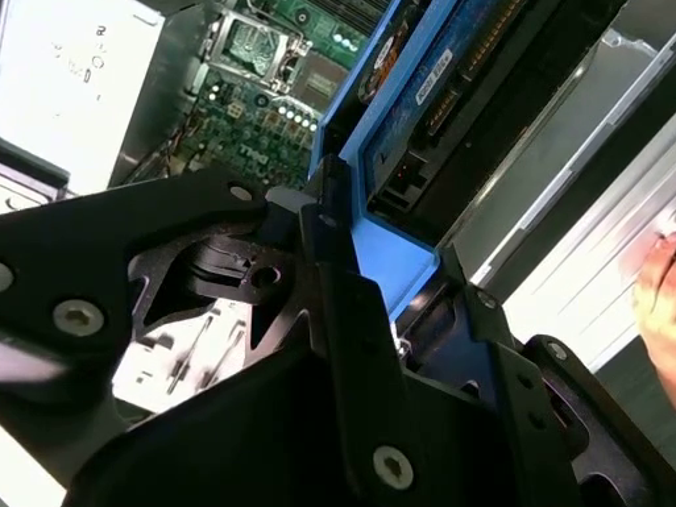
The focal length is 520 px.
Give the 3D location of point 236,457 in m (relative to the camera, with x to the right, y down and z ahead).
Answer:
(-0.013, 0.025, 0.065)

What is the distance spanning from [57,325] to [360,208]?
8.2 cm

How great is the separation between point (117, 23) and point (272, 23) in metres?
0.152

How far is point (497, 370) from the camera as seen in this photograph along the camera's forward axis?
0.317 ft

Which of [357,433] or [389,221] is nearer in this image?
[357,433]

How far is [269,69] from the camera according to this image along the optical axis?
417 mm

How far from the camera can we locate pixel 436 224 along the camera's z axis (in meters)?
0.138

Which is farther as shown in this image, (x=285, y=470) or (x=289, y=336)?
(x=289, y=336)

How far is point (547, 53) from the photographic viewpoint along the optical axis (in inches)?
4.53

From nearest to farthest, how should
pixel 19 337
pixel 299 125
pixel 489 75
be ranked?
pixel 19 337
pixel 489 75
pixel 299 125

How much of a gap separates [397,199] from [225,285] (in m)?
0.051

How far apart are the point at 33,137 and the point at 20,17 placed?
0.068 m

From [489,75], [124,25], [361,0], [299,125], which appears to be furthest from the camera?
[299,125]

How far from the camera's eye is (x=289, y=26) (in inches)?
15.69

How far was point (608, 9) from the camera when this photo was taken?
0.358 ft

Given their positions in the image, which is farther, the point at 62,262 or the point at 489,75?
the point at 489,75

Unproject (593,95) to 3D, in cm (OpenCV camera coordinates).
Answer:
(16.4, -10.2, 33.0)

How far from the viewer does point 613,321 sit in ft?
1.831

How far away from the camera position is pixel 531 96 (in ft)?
0.393

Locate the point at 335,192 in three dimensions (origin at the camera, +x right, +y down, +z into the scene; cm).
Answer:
(-0.1, -1.6, 13.6)

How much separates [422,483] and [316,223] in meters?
0.063

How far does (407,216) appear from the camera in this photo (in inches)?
5.44
